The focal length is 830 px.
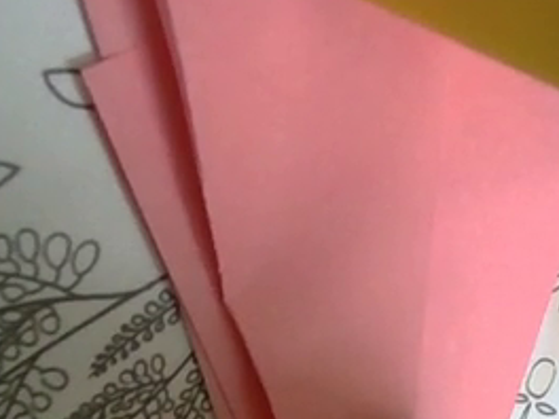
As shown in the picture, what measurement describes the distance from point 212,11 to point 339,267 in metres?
0.028

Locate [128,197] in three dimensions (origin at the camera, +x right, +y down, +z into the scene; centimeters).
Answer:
(-1.2, -0.1, 6.9)

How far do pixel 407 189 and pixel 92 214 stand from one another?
0.110 feet

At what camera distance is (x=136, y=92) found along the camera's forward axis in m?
0.068

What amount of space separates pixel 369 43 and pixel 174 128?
22 mm

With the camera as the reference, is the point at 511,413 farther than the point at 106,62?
Yes

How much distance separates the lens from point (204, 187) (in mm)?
72

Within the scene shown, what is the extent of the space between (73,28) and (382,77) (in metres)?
0.031

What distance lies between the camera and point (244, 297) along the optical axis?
0.077m

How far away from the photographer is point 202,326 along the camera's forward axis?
75mm

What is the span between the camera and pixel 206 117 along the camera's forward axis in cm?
7.1

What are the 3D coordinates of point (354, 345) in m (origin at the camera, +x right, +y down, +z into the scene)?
(0.008, 0.014, 0.086)

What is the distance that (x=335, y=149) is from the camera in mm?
80

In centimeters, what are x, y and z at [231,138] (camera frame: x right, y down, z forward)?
(-0.4, -0.6, 7.3)

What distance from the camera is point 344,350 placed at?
85 mm

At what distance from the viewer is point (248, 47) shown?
0.073 meters

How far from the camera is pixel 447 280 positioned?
0.303ft

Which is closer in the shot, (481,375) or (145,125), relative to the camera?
(145,125)

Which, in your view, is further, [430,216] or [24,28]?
[430,216]
